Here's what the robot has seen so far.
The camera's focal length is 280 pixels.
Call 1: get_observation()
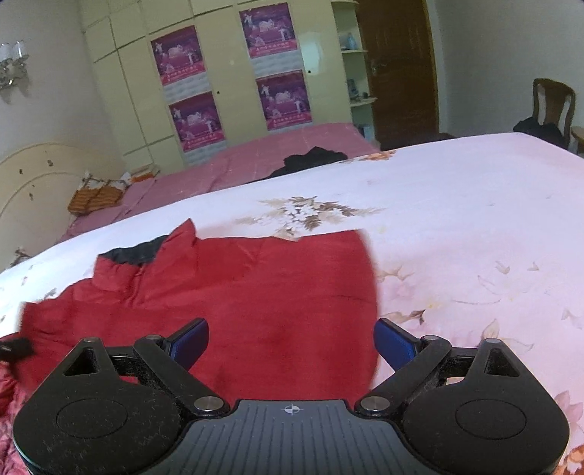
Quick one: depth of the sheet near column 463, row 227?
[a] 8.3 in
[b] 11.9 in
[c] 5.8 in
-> b
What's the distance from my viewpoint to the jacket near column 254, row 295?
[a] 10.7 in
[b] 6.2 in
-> a
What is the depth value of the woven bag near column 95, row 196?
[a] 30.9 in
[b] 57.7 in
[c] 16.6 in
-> b
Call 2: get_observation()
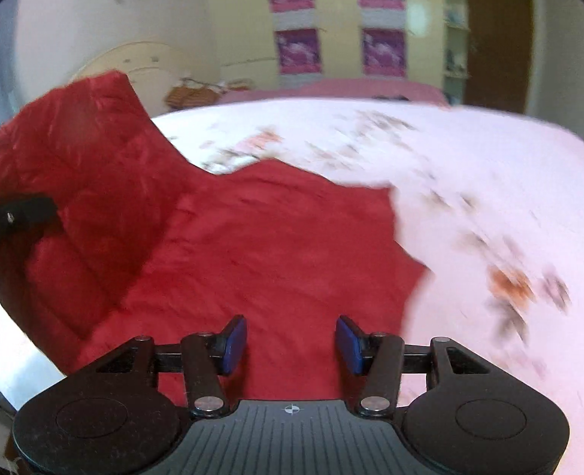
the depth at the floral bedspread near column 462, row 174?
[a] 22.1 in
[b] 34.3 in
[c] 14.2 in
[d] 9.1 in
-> c
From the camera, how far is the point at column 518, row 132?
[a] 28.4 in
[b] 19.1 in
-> b
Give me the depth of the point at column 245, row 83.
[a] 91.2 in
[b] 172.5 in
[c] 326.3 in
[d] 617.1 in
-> a
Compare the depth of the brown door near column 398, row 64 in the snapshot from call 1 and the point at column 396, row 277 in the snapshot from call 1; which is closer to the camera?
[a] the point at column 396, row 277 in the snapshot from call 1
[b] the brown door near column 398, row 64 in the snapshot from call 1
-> a
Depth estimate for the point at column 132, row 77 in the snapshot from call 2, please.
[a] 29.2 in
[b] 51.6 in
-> b
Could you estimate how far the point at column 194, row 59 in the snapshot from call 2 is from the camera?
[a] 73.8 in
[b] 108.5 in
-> a
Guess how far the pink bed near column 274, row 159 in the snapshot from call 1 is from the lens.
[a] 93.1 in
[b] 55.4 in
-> b
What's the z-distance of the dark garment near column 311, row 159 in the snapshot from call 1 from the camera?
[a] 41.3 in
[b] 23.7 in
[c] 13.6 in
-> a
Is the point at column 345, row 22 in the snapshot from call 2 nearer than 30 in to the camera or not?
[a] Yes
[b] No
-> b
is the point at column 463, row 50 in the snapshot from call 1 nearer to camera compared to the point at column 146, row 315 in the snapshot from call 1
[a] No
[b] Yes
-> a
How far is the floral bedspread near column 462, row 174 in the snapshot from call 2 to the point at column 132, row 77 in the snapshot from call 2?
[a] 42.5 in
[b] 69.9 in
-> b
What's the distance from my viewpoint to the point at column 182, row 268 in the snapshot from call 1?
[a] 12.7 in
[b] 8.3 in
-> a
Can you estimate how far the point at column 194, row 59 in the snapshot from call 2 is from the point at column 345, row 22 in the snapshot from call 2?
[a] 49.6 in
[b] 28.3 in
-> a
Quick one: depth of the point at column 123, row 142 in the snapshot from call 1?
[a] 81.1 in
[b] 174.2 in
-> a
